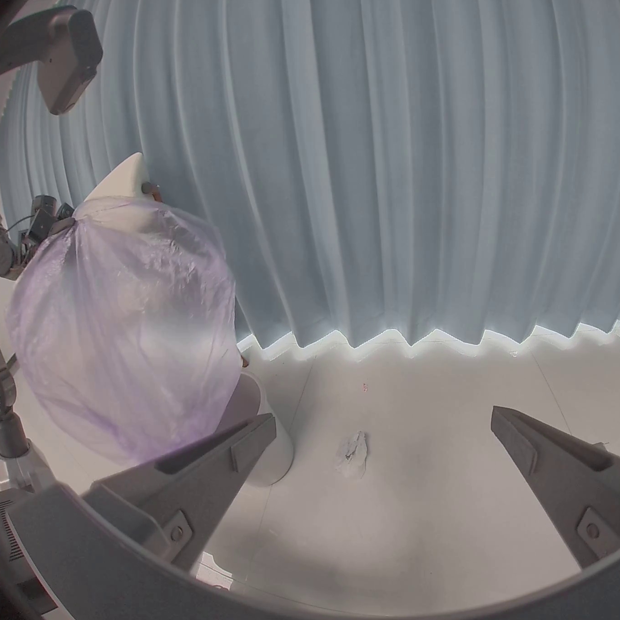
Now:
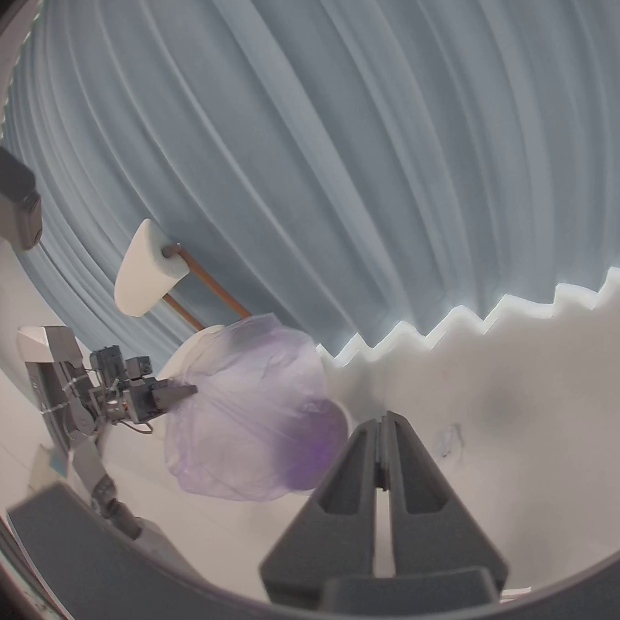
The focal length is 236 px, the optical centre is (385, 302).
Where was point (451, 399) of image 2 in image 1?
[366, 409]
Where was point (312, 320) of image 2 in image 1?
[252, 306]
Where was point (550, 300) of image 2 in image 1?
[476, 342]
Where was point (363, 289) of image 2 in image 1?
[309, 288]
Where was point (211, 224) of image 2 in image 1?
[191, 181]
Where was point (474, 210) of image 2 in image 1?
[426, 243]
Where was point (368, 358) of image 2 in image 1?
[296, 356]
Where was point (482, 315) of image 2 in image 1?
[410, 341]
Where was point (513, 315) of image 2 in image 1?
[440, 348]
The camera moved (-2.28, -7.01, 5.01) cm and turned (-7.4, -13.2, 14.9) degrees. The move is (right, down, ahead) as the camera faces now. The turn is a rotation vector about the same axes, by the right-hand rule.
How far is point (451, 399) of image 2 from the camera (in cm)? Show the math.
Match in image 1: (366, 409)
Lens distortion: small
Corrected for the turn = (366, 409) rotated by (7.4, 13.2, -14.9) degrees = (443, 370)
Shift in y = 370 − 399 = -29 px
Pixels from centre = 370 − 302 = 68 px
Depth = (focal length × move down − pixels from centre × move ahead) / shift = (236 × (-7.01) − 68 × 5.01) / (-29) = (-1654.36 − 340.68) / (-29) = -1995.04 / (-29) = 68.8 cm
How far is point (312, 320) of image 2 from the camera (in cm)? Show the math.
Match in image 1: (252, 306)
Lens distortion: too large to triangulate
Depth ≈ 95.7 cm
